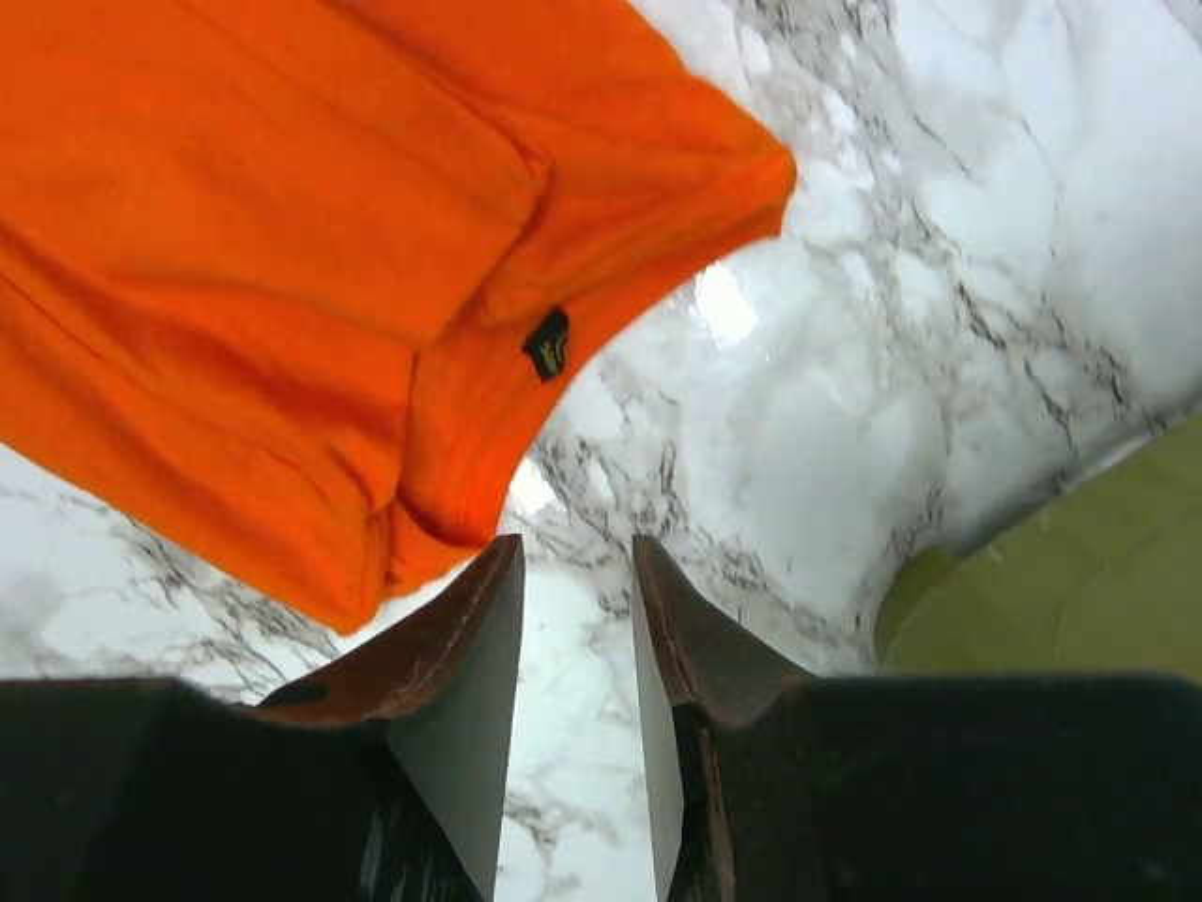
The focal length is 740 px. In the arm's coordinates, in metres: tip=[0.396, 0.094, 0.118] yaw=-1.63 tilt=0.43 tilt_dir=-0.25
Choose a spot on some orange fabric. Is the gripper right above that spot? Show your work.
Orange fabric: pixel (293, 224)
Spot straight below the gripper: (559, 388)
Error right in the image: about -0.071 m
Error up in the image: about 0.054 m
Image right, in the arm's axes = (cos(yaw), sin(yaw)) = (cos(-1.63), sin(-1.63)) = (-0.059, -0.998)
Image up, in the arm's axes = (-sin(yaw), cos(yaw)) = (0.998, -0.059)
Move = error right * image right + error up * image up = -0.071 * (-0.059, -0.998) + 0.054 * (0.998, -0.059) = (0.058, 0.068) m
Goal = tip + move = (0.396, 0.094) + (0.058, 0.068) = (0.454, 0.162) m
Distance to move = sqrt(0.058^2 + 0.068^2) = 0.089 m
Lined up (within 0.02 m)? 0.089 >= 0.02, so no
